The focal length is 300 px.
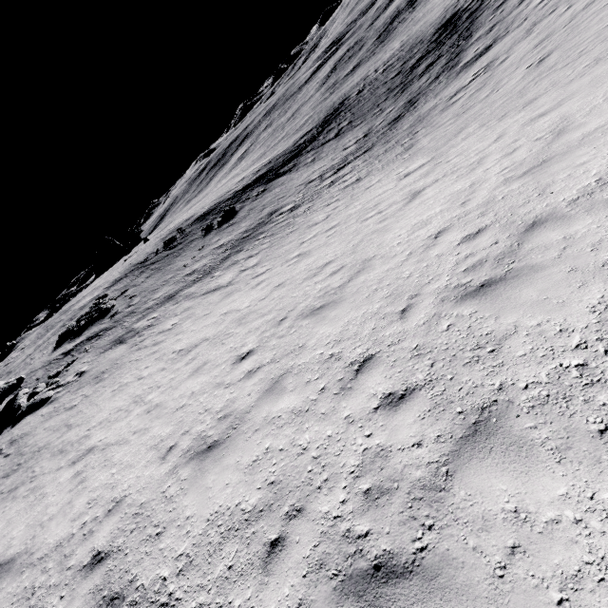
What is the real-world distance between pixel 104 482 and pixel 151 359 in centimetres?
638

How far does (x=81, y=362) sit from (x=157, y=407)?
1292cm

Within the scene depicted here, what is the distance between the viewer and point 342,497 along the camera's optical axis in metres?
3.63

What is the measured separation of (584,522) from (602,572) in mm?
299

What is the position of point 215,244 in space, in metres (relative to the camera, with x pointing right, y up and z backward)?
(-7.79, 5.21, -26.66)

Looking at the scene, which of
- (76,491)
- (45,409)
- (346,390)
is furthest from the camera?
(45,409)

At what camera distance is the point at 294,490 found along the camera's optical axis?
13.4ft

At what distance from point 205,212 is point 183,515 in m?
38.0

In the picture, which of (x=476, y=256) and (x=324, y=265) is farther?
(x=324, y=265)

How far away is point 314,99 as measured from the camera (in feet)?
174

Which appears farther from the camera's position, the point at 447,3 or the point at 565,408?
the point at 447,3

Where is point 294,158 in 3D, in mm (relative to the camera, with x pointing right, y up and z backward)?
(-1152, 16834, -35094)

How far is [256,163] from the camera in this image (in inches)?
1838

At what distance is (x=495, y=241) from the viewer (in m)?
5.80

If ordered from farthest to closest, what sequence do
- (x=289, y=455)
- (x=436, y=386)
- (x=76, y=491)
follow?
(x=76, y=491) > (x=289, y=455) > (x=436, y=386)

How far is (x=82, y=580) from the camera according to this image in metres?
5.11

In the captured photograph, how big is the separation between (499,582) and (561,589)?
1.30ft

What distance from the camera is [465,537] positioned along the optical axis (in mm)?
2680

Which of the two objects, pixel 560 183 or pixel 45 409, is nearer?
pixel 560 183

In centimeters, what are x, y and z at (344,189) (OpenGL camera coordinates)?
(256, 726, -1928)

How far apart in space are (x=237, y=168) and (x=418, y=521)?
234ft

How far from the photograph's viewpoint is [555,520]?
2422 millimetres

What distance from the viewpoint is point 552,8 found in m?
16.9
